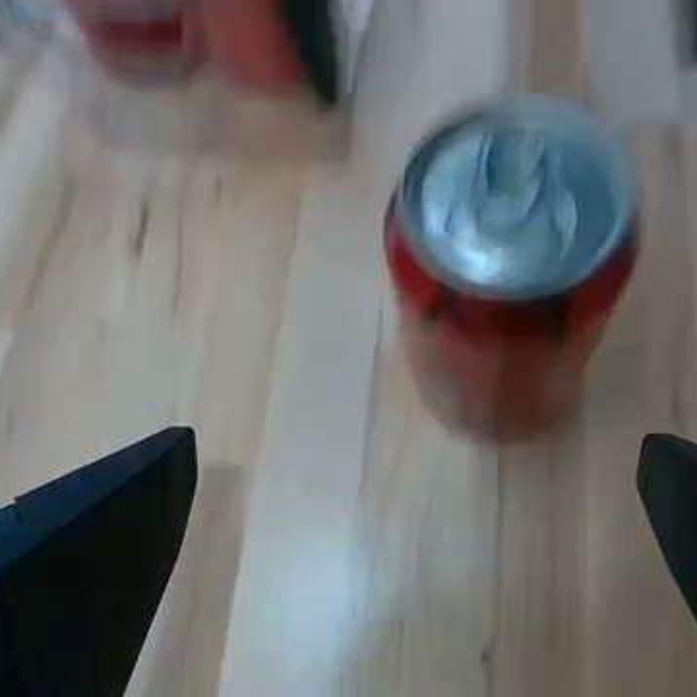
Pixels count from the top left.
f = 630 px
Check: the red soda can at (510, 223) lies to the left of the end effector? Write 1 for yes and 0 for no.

0

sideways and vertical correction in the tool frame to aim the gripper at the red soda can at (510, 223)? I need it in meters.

0.024 right; 0.034 up

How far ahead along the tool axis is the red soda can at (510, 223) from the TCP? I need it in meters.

0.051

